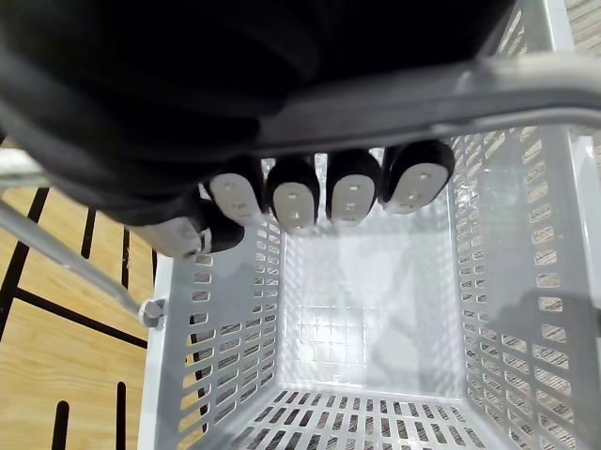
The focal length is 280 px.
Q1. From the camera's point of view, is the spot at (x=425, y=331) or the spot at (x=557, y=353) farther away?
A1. The spot at (x=425, y=331).

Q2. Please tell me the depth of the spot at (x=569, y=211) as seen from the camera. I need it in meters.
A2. Approximately 0.13m.

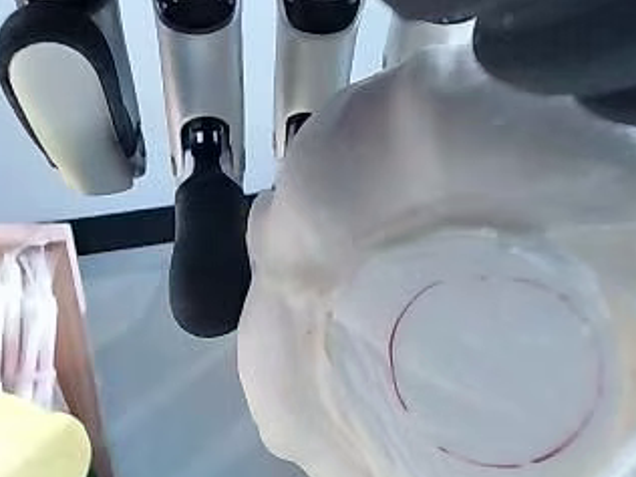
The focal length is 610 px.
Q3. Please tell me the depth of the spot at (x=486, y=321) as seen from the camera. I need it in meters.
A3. Approximately 0.08m.

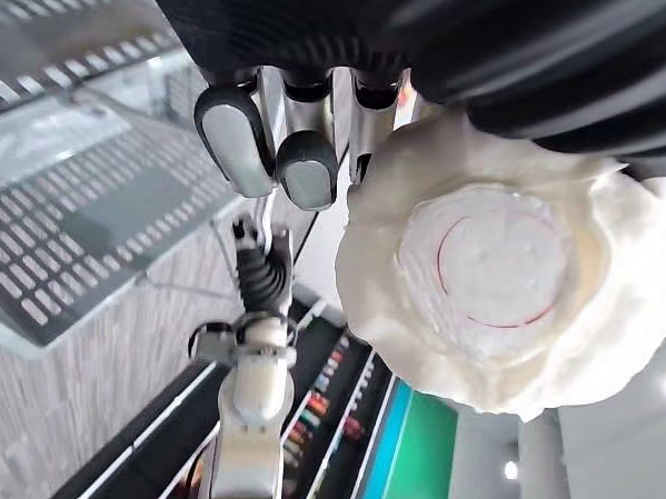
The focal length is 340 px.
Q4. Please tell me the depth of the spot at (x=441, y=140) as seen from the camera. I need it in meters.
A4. Approximately 0.08m.

